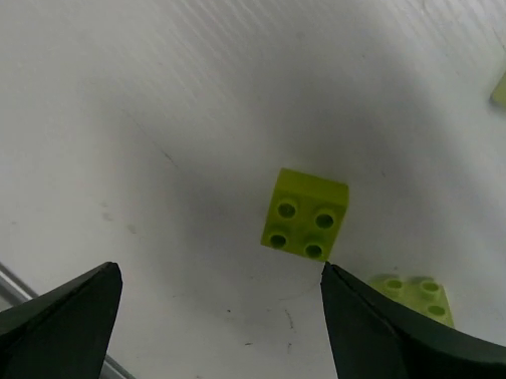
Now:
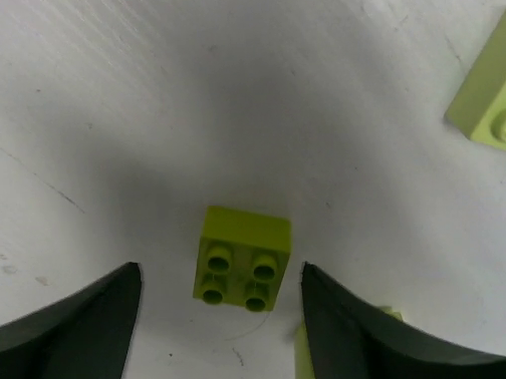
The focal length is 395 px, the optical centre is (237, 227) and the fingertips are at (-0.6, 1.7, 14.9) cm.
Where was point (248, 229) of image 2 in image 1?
[313, 187]
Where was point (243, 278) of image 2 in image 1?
[305, 227]
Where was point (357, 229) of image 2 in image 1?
[408, 198]
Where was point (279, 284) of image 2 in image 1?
[336, 233]
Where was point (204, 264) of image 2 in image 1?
[274, 210]
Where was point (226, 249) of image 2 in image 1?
[294, 200]
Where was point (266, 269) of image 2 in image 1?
[326, 217]
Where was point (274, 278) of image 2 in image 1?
[332, 226]
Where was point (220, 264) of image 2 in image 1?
[288, 210]
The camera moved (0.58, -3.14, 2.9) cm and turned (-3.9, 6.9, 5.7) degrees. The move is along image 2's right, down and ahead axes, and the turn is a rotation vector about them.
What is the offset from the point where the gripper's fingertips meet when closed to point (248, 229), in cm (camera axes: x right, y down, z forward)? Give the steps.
Match in image 1: (313, 187)
Lens distortion: small
Without the rotation = (313, 187) rotated by (3.9, -6.9, -5.7) degrees = (259, 155)
Parallax in y = 155 - 229 = -74 px
Pixels from centre = 155 - 227 = -72 px
Depth = (focal length * move down - pixels from centre * move ahead) / parallax = (395 * (-3.14) - (-72) * 2.9) / (-74) = (-1240.3 - (-208.8)) / (-74) = -1031.5 / (-74) = 13.9 cm
Right of the camera = (x - centre x) * depth / focal length = (248 - 237) * 13.9 / 395 = 0.4 cm
Down from the camera = (y - centre y) * depth / focal length = (229 - 227) * 13.9 / 395 = 0.1 cm
From the fingertips = (right, down, depth) - fingertips = (0.4, 0.1, 13.9) - (-0.6, 1.7, 14.9) = (1.0, -1.6, -1.0) cm
Would the fingertips close on that exact spot? no
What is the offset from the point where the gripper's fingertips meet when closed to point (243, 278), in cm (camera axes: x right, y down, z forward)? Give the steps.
Match in image 1: (305, 227)
Lens distortion: small
Without the rotation = (305, 227) rotated by (3.9, -6.9, -5.7) degrees = (255, 196)
Parallax in y = 196 - 278 = -82 px
Pixels from centre = 196 - 227 = -31 px
Depth = (focal length * move down - pixels from centre * move ahead) / parallax = (395 * (-3.14) - (-31) * 2.9) / (-82) = (-1240.3 - (-89.9)) / (-82) = -1150.4 / (-82) = 14.0 cm
Right of the camera = (x - centre x) * depth / focal length = (243 - 237) * 14.0 / 395 = 0.2 cm
Down from the camera = (y - centre y) * depth / focal length = (278 - 227) * 14.0 / 395 = 1.8 cm
From the fingertips = (right, down, depth) - fingertips = (0.2, 1.8, 14.0) - (-0.6, 1.7, 14.9) = (0.8, 0.1, -0.9) cm
Would the fingertips close on that exact spot? yes
